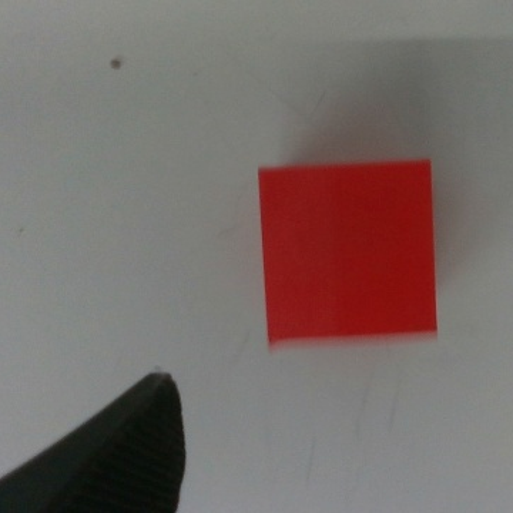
Measured across, the red cube located at 348,252 comes to 4.7 cm.
Of the red cube located at 348,252 and the white counter located at 54,214, the one in front from the camera's view is the red cube.
